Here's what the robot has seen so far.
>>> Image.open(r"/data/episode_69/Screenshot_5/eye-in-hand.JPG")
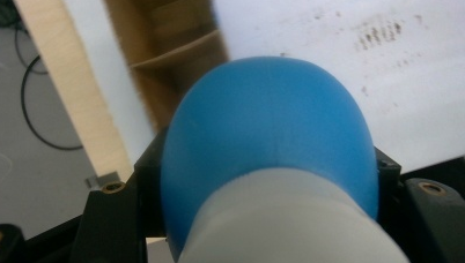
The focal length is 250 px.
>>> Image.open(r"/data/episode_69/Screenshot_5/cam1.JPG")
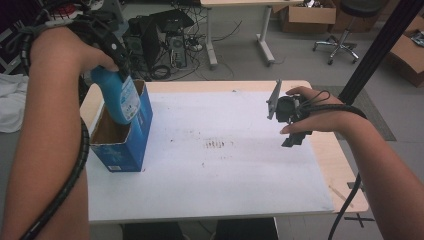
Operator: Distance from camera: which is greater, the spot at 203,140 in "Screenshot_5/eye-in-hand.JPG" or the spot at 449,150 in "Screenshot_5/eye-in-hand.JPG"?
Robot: the spot at 449,150 in "Screenshot_5/eye-in-hand.JPG"
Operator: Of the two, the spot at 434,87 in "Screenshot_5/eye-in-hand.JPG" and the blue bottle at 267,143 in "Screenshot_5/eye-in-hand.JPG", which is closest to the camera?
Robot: the blue bottle at 267,143 in "Screenshot_5/eye-in-hand.JPG"
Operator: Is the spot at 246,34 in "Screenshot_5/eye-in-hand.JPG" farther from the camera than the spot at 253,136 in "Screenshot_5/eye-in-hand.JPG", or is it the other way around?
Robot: the spot at 246,34 in "Screenshot_5/eye-in-hand.JPG"
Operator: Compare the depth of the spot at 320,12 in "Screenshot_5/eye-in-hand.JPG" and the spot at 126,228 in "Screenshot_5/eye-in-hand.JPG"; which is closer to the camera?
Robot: the spot at 126,228 in "Screenshot_5/eye-in-hand.JPG"
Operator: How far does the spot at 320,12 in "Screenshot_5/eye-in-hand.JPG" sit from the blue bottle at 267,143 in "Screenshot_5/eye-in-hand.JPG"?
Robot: 15.0 inches
